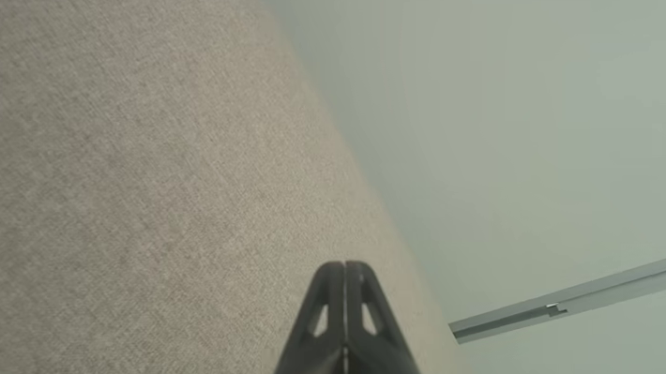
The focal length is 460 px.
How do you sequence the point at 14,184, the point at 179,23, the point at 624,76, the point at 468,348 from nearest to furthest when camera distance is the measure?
the point at 14,184 < the point at 179,23 < the point at 624,76 < the point at 468,348

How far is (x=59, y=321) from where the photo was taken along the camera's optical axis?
15.1 cm

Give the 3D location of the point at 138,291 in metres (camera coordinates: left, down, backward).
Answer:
(0.076, 0.041, -0.179)

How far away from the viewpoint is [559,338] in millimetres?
893

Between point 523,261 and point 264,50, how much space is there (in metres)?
0.678

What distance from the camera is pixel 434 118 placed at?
769 mm

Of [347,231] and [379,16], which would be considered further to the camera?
[379,16]

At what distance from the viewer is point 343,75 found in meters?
0.767

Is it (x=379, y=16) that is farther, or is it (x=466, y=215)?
(x=466, y=215)

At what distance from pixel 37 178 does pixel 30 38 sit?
60 millimetres

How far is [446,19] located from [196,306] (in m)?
0.625

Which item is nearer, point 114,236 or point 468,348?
point 114,236

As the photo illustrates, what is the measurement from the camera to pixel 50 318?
0.490 ft

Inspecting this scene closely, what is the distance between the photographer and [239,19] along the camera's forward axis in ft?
1.205

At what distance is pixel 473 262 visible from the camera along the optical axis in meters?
0.875

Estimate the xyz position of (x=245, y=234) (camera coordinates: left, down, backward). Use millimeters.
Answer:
(47, 26, -246)

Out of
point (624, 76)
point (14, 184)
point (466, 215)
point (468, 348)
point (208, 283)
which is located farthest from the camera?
point (468, 348)

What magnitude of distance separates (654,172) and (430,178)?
14.31 inches

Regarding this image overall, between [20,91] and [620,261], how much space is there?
923mm

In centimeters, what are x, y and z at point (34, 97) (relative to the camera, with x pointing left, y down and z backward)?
(11.1, -3.3, -17.7)

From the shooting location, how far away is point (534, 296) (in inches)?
34.59

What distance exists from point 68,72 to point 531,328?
0.936 m

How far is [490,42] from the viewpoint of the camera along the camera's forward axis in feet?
2.299
